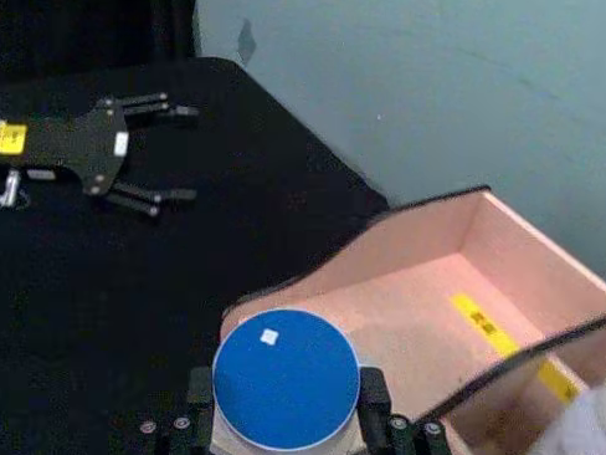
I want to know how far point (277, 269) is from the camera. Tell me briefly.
45.4 centimetres, roughly.

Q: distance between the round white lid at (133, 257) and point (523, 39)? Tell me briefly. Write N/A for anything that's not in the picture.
N/A

